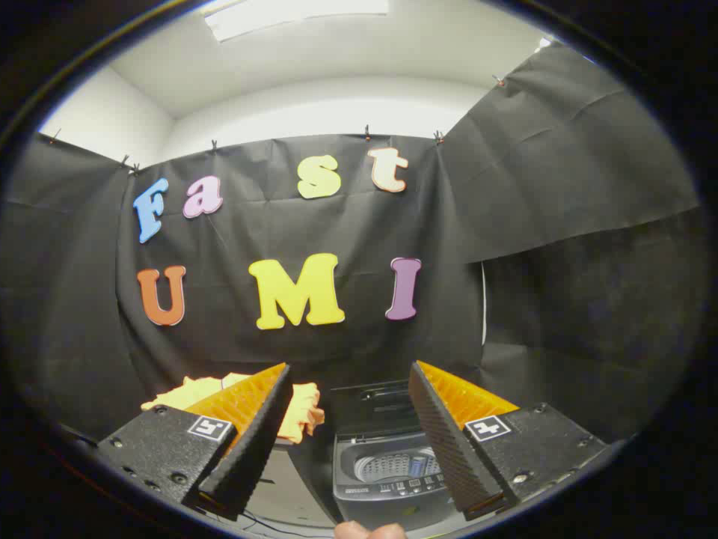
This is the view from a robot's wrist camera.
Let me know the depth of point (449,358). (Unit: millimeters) 974 mm
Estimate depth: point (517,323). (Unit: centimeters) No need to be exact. 81 cm
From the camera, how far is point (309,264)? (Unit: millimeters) 950 mm
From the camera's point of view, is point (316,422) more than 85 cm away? nope
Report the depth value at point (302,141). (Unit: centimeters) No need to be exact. 102 cm
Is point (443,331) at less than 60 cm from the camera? nope
